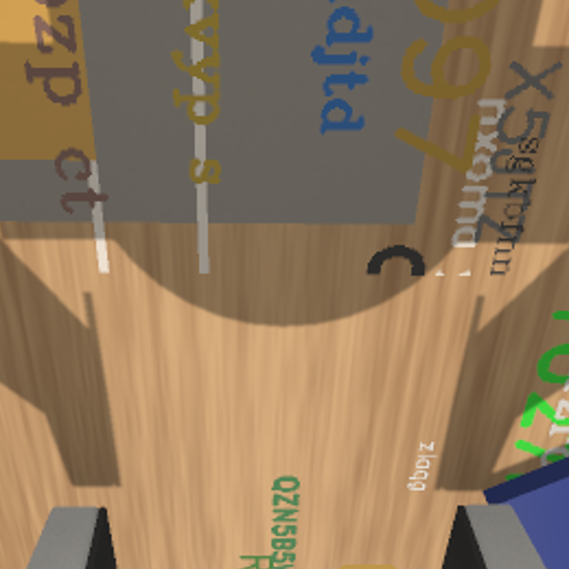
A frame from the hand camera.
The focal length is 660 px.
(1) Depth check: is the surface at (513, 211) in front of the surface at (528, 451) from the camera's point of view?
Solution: yep
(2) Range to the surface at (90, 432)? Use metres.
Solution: about 0.129 metres
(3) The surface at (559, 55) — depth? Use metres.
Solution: about 0.101 metres
